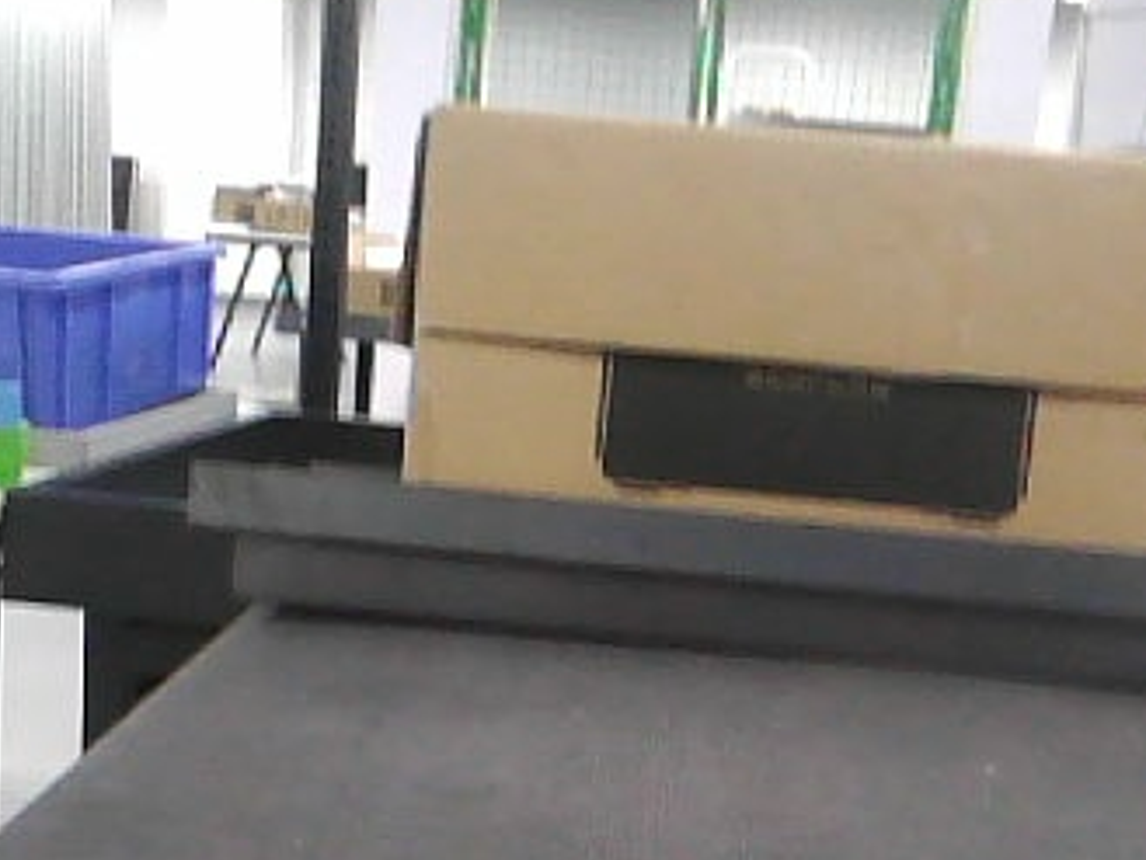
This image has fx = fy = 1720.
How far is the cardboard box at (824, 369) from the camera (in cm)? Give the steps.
Physical size ~ 21.8 cm
Opposite edges: (814, 520), (841, 138)
Size in pixels = sqrt((841 - 814)**2 + (520 - 138)**2) = 383 px
Depth = focal length * physical size / size in pixels = 1720 * 21.8 / 383 = 97.9 cm
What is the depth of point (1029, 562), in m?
0.959
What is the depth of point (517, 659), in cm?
92.0
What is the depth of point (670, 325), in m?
0.965
